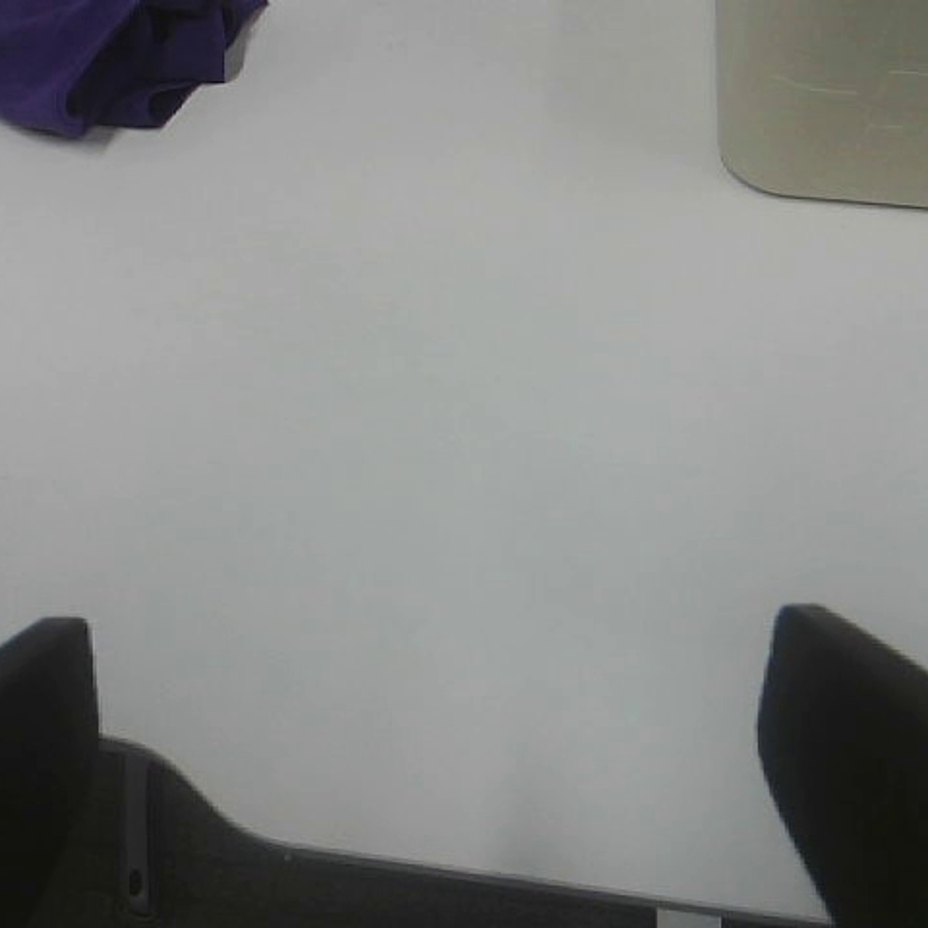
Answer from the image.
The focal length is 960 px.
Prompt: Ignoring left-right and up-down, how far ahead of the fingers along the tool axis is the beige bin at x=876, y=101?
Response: 33.4 cm

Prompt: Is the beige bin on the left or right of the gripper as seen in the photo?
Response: right

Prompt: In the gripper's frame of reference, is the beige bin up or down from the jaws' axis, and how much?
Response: up: 5.5 cm

